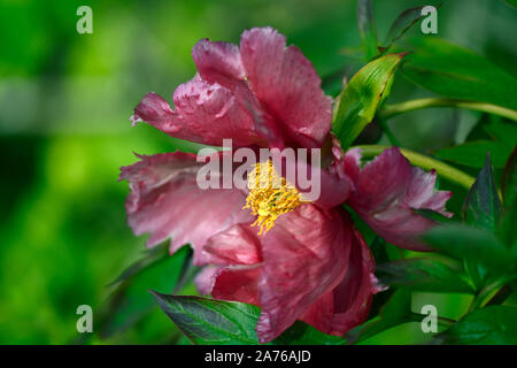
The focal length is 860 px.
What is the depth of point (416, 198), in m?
0.362
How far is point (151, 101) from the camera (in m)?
0.406
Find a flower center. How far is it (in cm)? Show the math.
Location: (269, 196)
Endpoints: (265, 161), (271, 227)
Size in the image = √((271 - 265)² + (227 - 161)²) = 66 px
Real size ≈ 3.1 cm
Depth = focal length × real size / size in the image = 860 × 3.1 / 66 = 40.4 cm
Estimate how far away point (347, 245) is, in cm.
38.8
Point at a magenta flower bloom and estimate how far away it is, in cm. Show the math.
Location: (279, 223)
Endpoints: (180, 85), (369, 308)
Size in the image = √((369 - 180)² + (308 - 85)²) = 292 px
Real size ≈ 13.1 cm
Depth = focal length × real size / size in the image = 860 × 13.1 / 292 = 38.6 cm
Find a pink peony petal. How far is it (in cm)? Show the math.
Location: (178, 202)
Endpoints: (121, 176), (249, 221)
Size in the image = √((249 - 121)² + (221 - 176)²) = 136 px
Real size ≈ 7.0 cm
Depth = focal length × real size / size in the image = 860 × 7.0 / 136 = 44.3 cm
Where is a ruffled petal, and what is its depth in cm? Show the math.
Location: (300, 266)
Endpoints: (261, 342), (328, 211)
Size in the image = √((328 - 261)² + (342 - 211)²) = 147 px
Real size ≈ 6.4 cm
Depth = focal length × real size / size in the image = 860 × 6.4 / 147 = 37.4 cm
